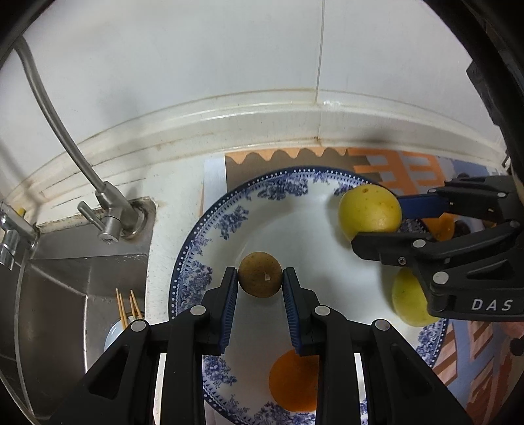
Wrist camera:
**Question:** Between the plate and the orange, what's closest to the camera?
**Answer:** the orange

**Question:** Checking: how far is the small brown fruit from my camera right now?
**Answer:** 0.107m

**Question:** The small brown fruit — how wide is it in reality?
**Answer:** 0.025m

**Question:** Could you tell me how far apart the orange at [293, 381] and the small brown fruit at [260, 279] really are?
**Answer:** 0.059m

